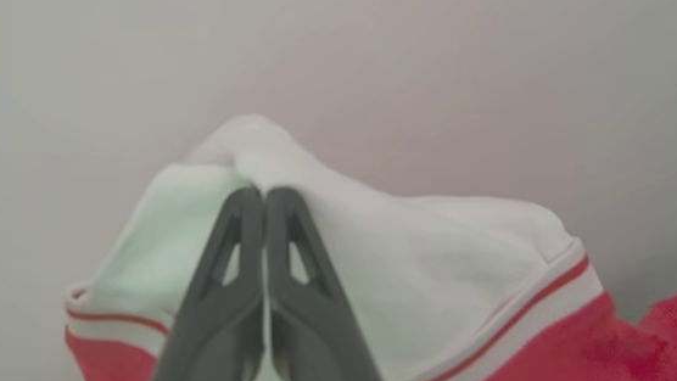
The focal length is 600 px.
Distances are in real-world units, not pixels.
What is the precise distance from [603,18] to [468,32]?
66mm

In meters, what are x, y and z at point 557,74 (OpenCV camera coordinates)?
(0.098, -0.053, 0.277)

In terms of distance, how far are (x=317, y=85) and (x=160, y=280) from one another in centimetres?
12.9

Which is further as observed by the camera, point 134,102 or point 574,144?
point 574,144

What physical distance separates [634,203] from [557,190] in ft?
0.20

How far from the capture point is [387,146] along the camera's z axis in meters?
0.27

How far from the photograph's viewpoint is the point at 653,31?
0.28 m

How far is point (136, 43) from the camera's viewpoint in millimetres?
207

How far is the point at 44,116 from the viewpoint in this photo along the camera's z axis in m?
0.21

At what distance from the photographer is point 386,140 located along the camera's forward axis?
0.876 feet

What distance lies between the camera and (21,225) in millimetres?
233

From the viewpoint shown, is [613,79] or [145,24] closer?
[145,24]

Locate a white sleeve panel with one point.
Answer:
(434, 270)

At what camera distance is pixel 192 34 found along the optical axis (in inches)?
8.35

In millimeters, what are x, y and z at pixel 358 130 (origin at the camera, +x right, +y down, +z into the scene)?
(9, -26, 259)

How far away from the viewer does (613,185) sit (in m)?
0.33

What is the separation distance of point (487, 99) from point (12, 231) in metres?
0.21

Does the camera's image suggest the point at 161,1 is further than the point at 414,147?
No
